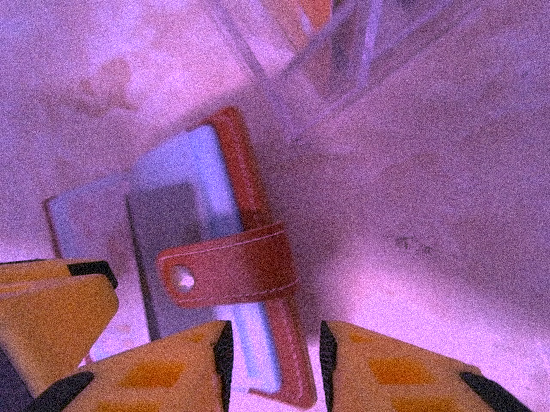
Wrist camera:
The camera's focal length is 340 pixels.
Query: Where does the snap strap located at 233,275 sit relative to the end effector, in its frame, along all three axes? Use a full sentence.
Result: The move that takes the tool tip to the snap strap located at 233,275, in its own frame, is 0.5 inches to the left, 0.4 inches up and 0.6 inches forward.
